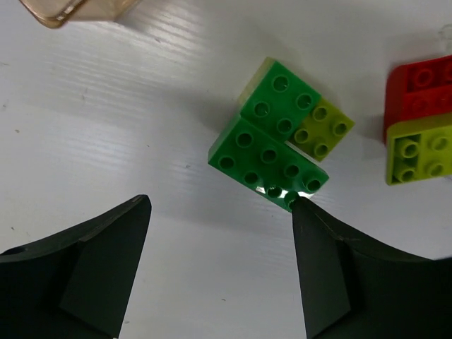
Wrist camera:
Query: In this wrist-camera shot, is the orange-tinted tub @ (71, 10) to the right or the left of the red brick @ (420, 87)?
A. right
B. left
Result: B. left
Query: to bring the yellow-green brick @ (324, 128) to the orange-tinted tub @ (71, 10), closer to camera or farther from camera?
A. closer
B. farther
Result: A. closer
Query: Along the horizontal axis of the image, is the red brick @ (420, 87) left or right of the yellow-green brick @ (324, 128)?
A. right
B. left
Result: A. right
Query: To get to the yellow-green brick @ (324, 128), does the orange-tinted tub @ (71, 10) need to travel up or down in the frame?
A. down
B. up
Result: A. down
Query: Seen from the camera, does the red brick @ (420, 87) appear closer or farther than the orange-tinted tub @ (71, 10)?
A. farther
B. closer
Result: A. farther
